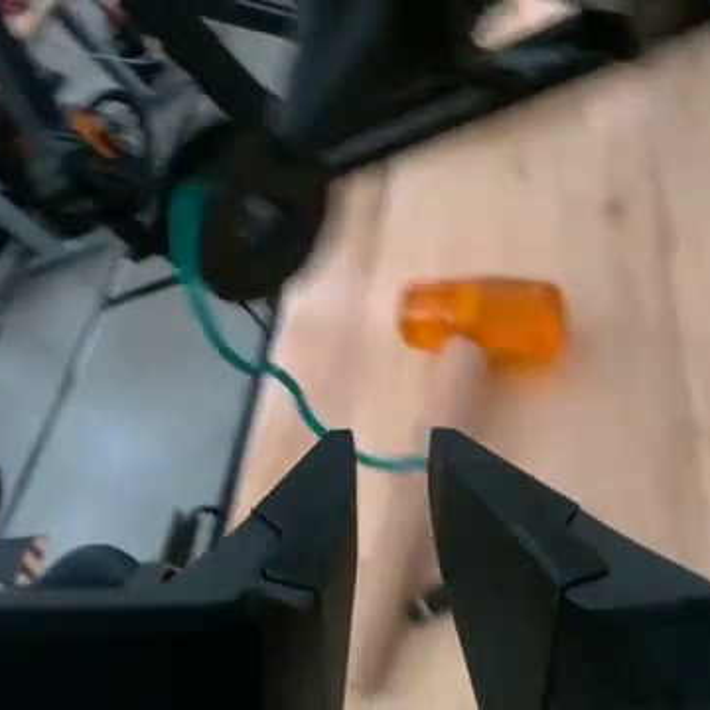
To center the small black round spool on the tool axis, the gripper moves 3.3 cm left and 3.2 cm up.
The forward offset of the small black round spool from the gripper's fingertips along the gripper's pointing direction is 14.5 cm.
